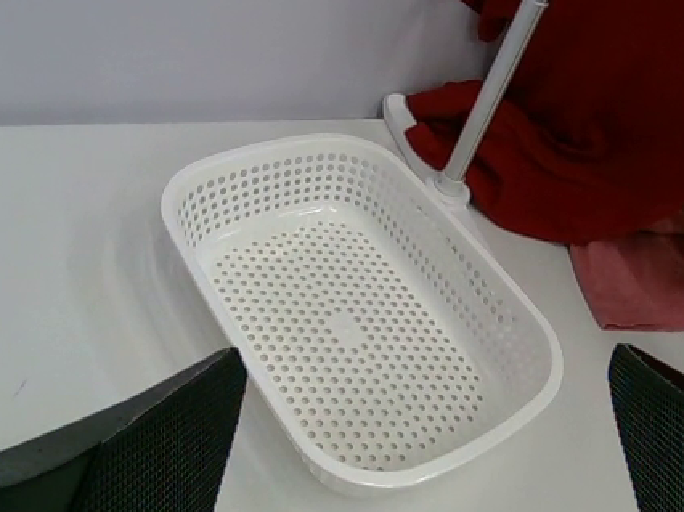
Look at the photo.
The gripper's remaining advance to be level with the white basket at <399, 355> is 23.9 cm.
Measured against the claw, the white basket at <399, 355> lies left.
